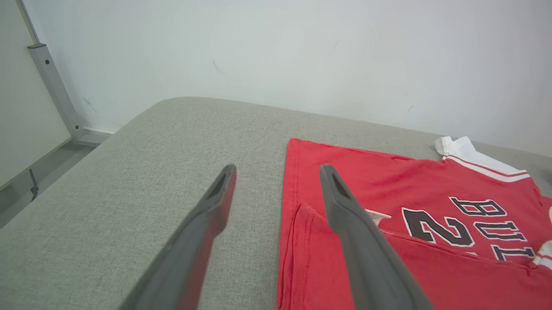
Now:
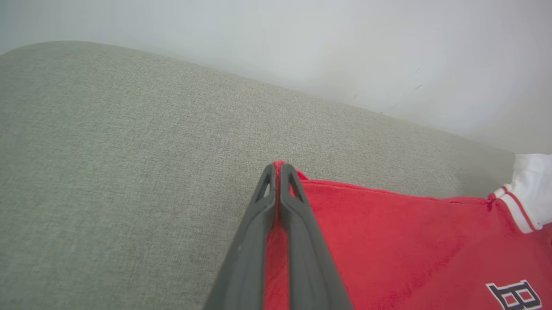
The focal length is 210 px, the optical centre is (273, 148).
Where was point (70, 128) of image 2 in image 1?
[202, 123]
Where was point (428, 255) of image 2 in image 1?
[391, 171]
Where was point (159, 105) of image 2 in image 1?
[239, 116]
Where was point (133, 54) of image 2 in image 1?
[220, 99]
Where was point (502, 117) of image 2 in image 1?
[496, 125]
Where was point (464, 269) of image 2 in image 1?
[419, 179]
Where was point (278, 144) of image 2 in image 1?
[301, 129]
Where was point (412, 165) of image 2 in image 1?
[389, 141]
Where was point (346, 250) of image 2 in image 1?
[338, 161]
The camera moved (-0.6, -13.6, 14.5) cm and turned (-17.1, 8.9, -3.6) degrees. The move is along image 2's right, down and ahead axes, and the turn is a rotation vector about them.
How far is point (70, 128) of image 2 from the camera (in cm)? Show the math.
Match in image 1: (202, 123)
Lens distortion: too large to triangulate
Depth by eye: about 16.0 cm
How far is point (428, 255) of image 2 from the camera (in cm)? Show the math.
Match in image 1: (391, 171)
Lens distortion: too large to triangulate
Depth by eye: about 16.3 cm
